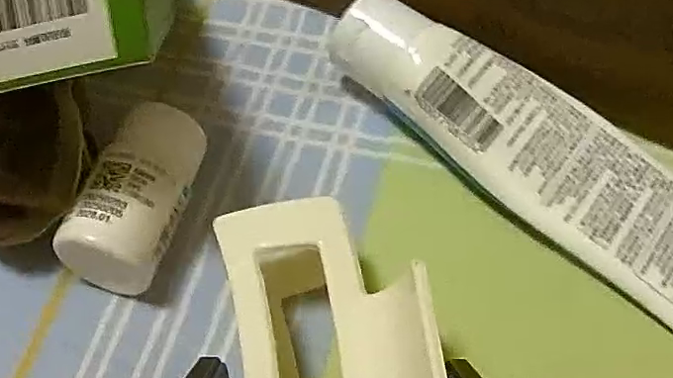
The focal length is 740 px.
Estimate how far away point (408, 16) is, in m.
0.209
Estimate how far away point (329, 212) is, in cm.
15.5
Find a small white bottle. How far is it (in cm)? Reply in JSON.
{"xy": [129, 212], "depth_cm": 17.8}
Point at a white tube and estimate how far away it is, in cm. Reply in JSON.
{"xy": [549, 158], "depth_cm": 20.1}
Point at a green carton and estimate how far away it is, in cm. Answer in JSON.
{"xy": [35, 19], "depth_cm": 14.1}
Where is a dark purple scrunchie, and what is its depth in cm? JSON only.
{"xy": [0, 158], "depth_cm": 17.5}
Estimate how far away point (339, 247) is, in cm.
15.1
